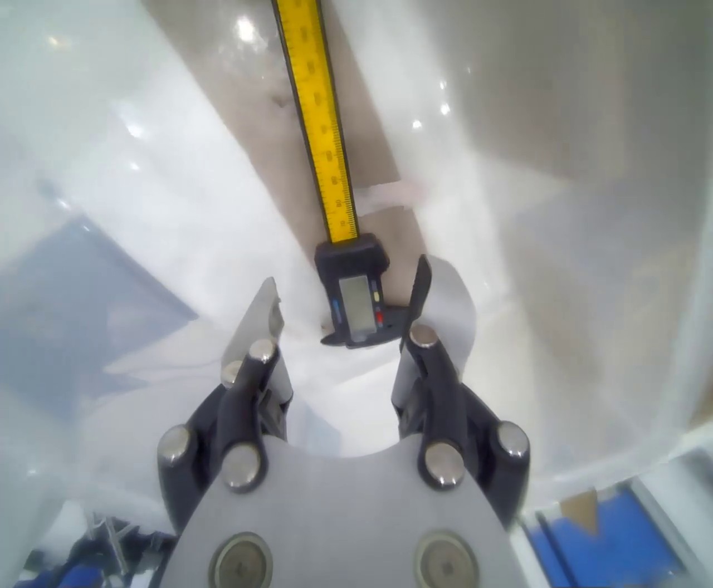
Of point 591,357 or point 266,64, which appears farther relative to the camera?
point 591,357

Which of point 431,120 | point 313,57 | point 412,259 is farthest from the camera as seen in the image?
point 412,259

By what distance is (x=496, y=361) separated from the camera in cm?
19.4

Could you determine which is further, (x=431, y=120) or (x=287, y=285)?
(x=287, y=285)

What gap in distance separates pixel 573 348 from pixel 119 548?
252.3 centimetres

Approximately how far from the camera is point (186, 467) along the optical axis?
6.2cm

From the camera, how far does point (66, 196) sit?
0.392 feet

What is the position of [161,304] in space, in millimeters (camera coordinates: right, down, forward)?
(-110, 11, 154)

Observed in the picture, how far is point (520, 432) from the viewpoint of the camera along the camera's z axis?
0.220 feet

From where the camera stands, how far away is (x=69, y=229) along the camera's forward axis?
12.6 cm

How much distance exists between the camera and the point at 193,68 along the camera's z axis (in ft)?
0.32

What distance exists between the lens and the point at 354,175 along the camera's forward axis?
0.12 metres

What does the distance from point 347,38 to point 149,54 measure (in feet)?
0.24

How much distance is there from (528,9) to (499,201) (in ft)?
0.25

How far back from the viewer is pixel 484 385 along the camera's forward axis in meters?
0.21

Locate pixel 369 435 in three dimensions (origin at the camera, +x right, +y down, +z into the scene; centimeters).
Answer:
(2.1, 15.0, 26.2)

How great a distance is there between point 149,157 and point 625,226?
0.24 m

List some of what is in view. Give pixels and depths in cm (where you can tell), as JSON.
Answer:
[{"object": "caliper", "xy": [326, 162], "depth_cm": 10.6}, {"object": "clear bin", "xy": [557, 251]}]
